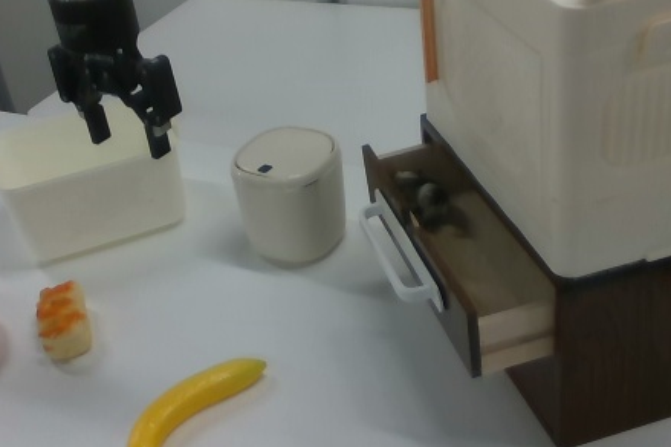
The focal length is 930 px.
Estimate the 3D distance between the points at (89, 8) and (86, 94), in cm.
11.1
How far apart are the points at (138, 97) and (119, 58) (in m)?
0.041
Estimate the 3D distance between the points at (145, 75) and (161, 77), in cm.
1.5
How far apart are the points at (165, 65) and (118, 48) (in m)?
0.045
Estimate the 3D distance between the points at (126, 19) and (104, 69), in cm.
5.4
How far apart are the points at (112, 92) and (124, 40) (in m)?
0.061
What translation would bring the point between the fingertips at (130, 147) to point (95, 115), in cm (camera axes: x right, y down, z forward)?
-3.7, -3.3, 0.8
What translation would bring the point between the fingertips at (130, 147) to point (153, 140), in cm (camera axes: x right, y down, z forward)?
3.0, -0.5, -4.3
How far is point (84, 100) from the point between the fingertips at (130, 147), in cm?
6.5
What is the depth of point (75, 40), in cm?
84.4
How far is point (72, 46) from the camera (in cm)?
84.9
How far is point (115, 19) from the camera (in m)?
0.841
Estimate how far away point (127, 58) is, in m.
0.860
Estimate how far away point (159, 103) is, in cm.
86.0
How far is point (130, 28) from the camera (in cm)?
85.8
